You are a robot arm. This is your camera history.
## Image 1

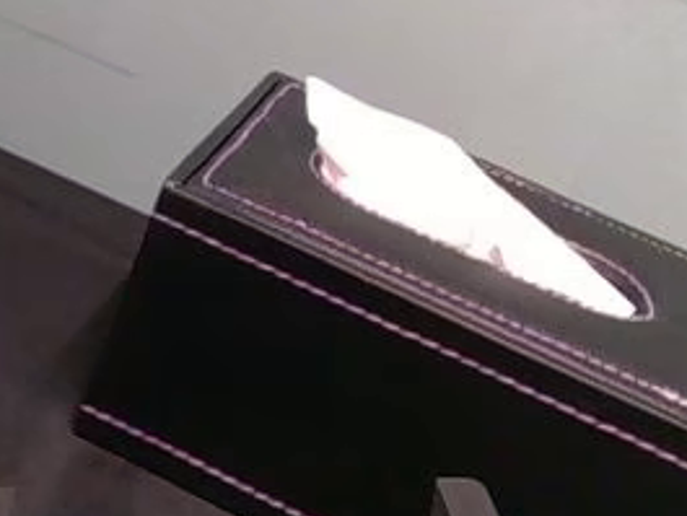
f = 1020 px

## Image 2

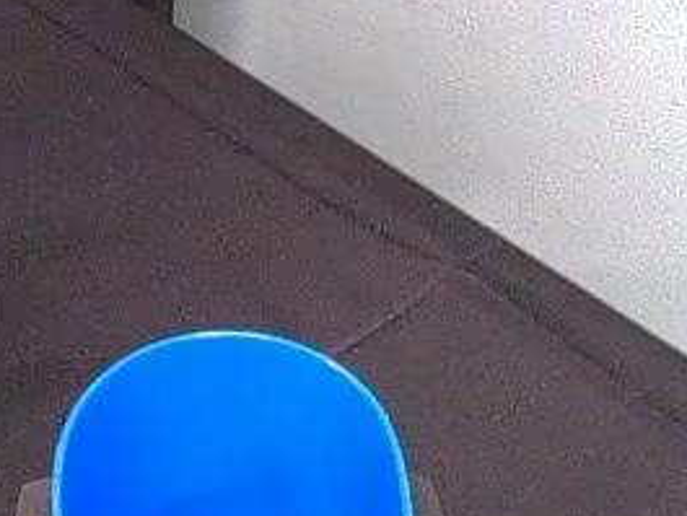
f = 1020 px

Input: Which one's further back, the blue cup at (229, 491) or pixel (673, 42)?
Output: Pixel (673, 42).
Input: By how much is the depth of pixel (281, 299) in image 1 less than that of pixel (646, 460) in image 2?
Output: 11.0 centimetres.
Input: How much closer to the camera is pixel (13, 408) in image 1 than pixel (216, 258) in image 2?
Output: 12.4 centimetres.
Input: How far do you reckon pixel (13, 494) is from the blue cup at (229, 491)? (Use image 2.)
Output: ~16.9 centimetres.
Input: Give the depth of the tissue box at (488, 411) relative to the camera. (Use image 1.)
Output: ~28.7 centimetres.
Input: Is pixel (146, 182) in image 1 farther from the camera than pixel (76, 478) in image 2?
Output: Yes.
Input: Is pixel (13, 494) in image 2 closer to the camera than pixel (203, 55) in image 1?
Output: Yes.
